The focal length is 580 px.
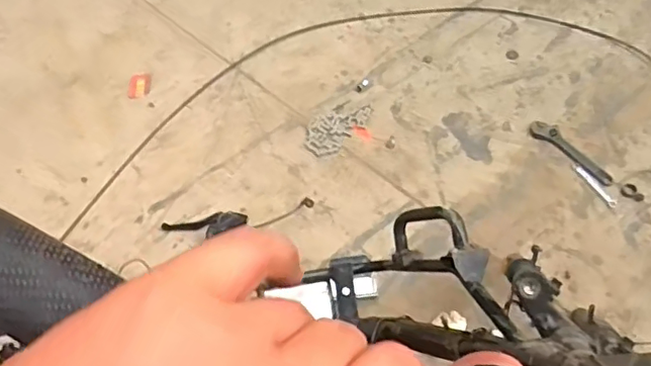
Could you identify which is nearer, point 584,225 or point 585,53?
point 584,225

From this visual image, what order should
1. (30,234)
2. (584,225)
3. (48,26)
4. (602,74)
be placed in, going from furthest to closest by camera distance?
(48,26) > (602,74) > (584,225) > (30,234)

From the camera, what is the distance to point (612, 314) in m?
0.98

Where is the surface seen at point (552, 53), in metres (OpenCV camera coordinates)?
(0.521, -0.298, 1.332)

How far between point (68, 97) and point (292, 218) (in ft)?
2.08

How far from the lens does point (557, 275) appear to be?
1042 millimetres

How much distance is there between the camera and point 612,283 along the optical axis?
101.8 cm

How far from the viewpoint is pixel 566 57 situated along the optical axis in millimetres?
1318

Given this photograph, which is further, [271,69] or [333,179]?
[271,69]

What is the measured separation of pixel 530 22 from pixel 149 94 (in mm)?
919

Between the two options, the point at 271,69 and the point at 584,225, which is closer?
the point at 584,225

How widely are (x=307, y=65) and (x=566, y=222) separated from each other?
0.67 metres

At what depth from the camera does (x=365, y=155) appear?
3.975 ft

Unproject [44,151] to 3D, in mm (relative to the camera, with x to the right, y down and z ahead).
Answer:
(-613, -70, 1269)

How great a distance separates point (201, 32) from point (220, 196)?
49.8cm

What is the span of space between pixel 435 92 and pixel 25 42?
1030mm

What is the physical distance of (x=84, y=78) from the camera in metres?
1.38

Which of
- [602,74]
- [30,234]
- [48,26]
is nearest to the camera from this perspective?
[30,234]

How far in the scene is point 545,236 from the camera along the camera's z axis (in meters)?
1.09

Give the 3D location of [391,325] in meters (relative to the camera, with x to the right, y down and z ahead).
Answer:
(0.100, 0.214, 0.876)

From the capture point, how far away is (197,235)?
1.13 metres

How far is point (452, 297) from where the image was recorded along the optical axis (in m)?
1.03

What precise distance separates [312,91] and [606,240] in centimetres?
67.6
